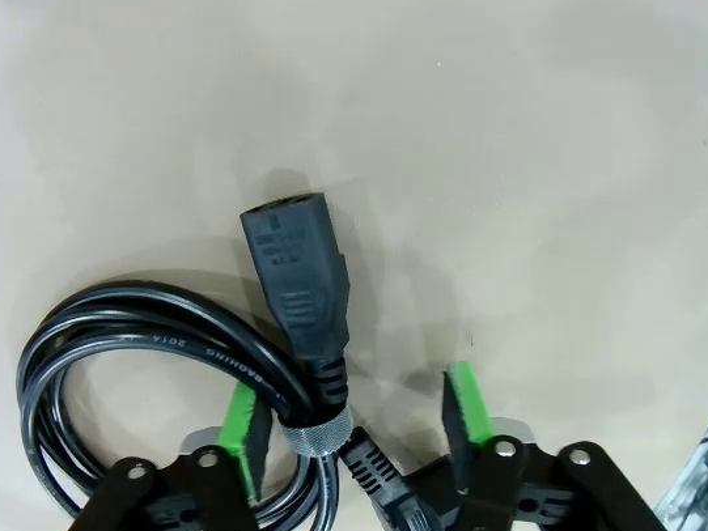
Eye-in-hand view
What's the z-distance of the spot at pixel (568, 310) from the camera? -> 0.154m
depth from camera for the spot at pixel (217, 262) -> 0.138m
Depth to the spot at pixel (511, 491), please. -> 0.087m
how far away is the spot at pixel (511, 491) from the spot at pixel (257, 199) -> 0.099m
Find the depth of the spot at pixel (657, 63). -> 0.122m
what is distance of the spot at pixel (32, 130) to the camera -> 0.116m
